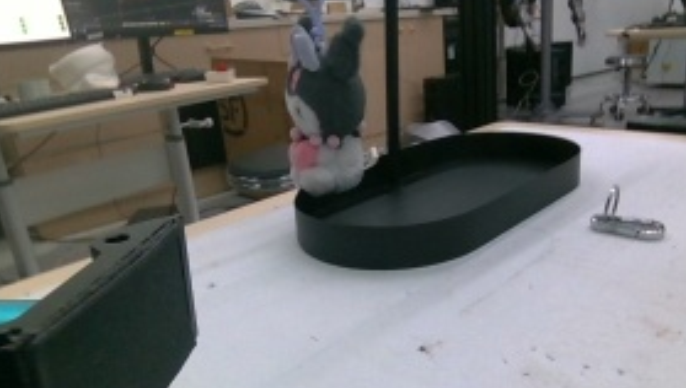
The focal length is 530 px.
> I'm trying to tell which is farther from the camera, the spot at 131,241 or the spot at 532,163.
The spot at 532,163
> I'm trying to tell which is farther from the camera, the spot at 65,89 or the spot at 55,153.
The spot at 55,153
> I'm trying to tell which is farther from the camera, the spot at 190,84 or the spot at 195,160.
The spot at 195,160
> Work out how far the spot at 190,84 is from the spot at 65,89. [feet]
1.3 ft
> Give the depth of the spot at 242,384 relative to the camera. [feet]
0.8 ft
